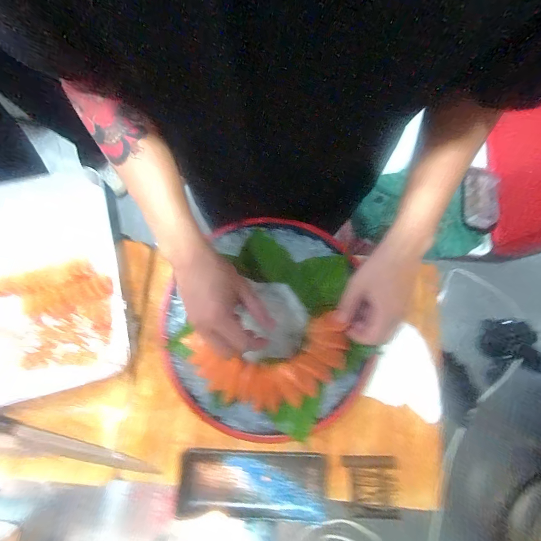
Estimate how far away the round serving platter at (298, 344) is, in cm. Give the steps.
Edges: (267, 217), (267, 442)
Physical size ≈ 32.6 cm
Apparent size = 442 - 217 = 225 px
Focal length ≈ 290 px
Distance = focal length * physical size / apparent size = 290 * 32.6 / 225 = 42.0 cm
